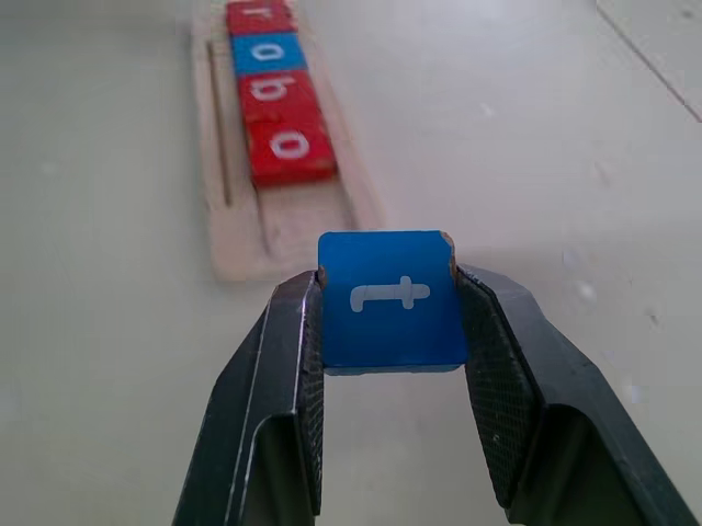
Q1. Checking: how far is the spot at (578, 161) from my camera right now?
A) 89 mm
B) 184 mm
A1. B)

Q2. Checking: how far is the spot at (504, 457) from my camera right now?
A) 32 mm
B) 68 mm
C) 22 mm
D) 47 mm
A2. B)

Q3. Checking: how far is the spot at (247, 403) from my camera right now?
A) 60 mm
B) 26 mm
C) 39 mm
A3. A)

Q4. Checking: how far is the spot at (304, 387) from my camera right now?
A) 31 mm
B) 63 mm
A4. B)

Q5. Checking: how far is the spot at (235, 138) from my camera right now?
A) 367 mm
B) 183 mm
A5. B)

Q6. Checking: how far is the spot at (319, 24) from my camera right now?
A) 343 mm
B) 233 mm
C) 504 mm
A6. B)

